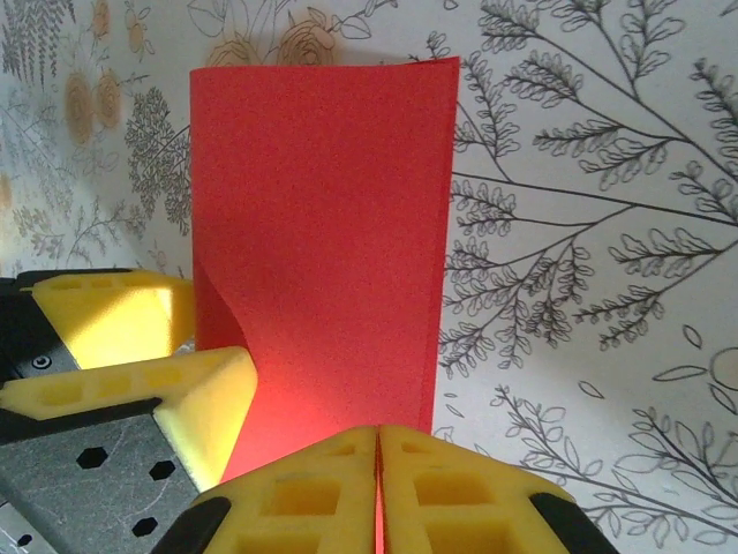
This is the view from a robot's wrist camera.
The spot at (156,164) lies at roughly 21.0 cm from the camera.
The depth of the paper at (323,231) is 13.5 cm.
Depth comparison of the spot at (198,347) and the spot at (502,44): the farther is the spot at (198,347).
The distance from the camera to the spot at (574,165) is 9.8 cm.
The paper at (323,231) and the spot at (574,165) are 7.1 cm apart.
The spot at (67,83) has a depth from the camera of 26.1 cm.
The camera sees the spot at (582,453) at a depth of 10.6 cm.
